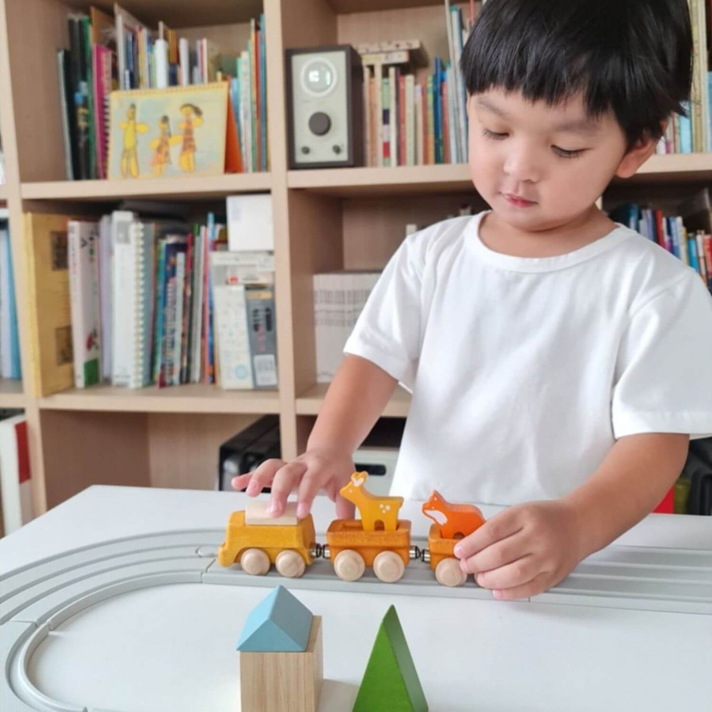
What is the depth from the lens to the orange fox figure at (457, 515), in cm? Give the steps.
Opposite edges: (435, 491), (468, 535)
Physical size across the view ≈ 3.9 cm
Size in pixels = √((468 - 435)² + (535 - 491)²) = 55 px
Focal length ≈ 780 px
Distance from the camera = focal length × physical size / size in pixels = 780 × 3.9 / 55 = 55.3 cm
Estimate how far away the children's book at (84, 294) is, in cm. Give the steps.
Opposite edges: (81, 221), (87, 386)
Physical size across the view ≈ 29.3 cm
Size in pixels = √((87 - 81)² + (386 - 221)²) = 165 px
Distance from the camera = focal length × physical size / size in pixels = 780 × 29.3 / 165 = 138.5 cm
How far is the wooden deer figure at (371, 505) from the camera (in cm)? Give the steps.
Opposite edges: (340, 490), (396, 529)
Physical size across the view ≈ 4.9 cm
Size in pixels = √((396 - 340)² + (529 - 490)²) = 68 px
Distance from the camera = focal length × physical size / size in pixels = 780 × 4.9 / 68 = 56.2 cm
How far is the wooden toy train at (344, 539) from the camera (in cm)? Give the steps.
Opposite edges: (229, 517), (475, 530)
Physical size across the view ≈ 17.1 cm
Size in pixels = √((475 - 229)² + (530 - 517)²) = 246 px
Distance from the camera = focal length × physical size / size in pixels = 780 × 17.1 / 246 = 54.2 cm
